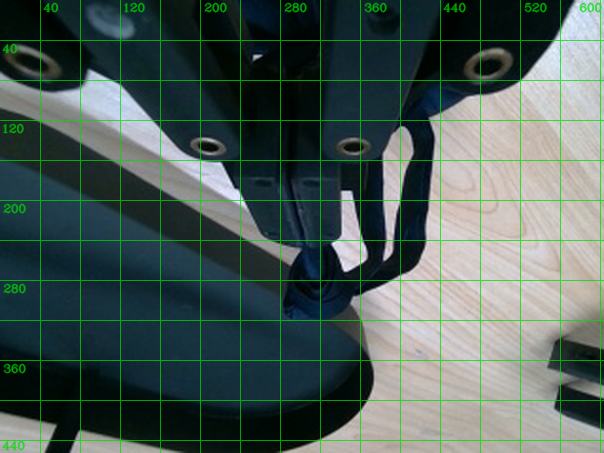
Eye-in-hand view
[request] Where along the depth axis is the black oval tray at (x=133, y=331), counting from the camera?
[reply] 24.6 cm, roughly.
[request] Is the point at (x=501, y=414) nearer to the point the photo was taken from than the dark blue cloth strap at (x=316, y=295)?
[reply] No.
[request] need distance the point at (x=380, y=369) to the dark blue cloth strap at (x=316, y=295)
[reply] roughly 18.0 cm
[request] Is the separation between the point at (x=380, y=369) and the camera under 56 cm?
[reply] Yes.
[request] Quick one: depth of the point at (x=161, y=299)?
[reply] Close to 23.2 cm.
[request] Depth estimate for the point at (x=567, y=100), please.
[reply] Its depth is about 17.7 cm.
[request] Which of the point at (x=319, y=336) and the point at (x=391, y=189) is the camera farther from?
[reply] The point at (x=319, y=336), I'd say.
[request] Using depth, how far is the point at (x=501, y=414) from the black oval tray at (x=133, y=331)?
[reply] Just about 31.7 cm.
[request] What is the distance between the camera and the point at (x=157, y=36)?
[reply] Approximately 5.1 cm.
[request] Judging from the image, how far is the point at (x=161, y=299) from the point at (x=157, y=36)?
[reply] It comes to 20.1 cm.
